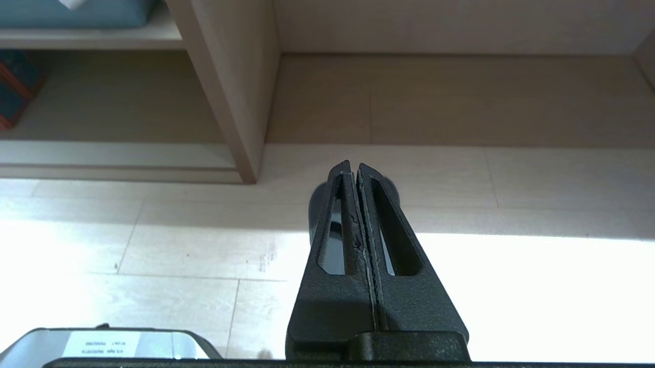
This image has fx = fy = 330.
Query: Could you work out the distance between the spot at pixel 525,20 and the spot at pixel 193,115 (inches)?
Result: 40.0 inches.
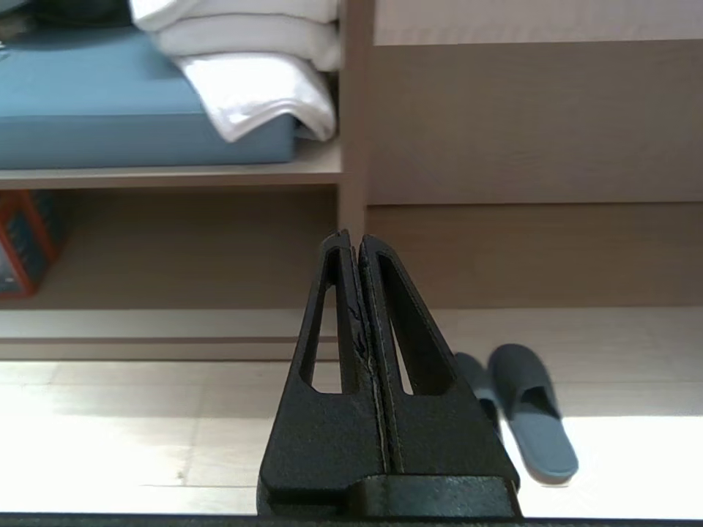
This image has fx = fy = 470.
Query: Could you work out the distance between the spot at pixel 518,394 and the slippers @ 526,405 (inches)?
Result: 1.6 inches.
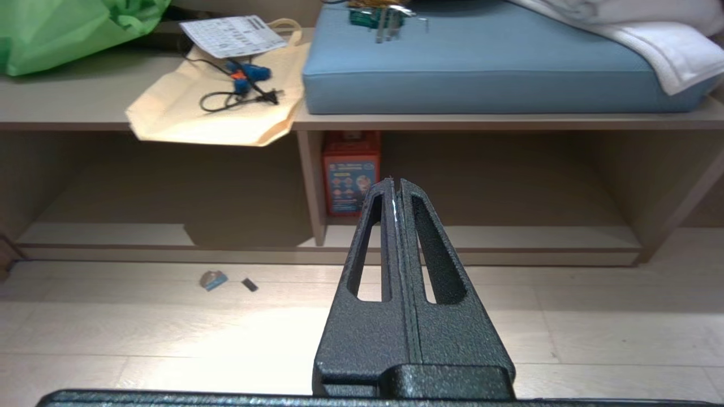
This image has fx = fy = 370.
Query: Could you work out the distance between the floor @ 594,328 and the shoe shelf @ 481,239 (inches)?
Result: 12.3 inches.
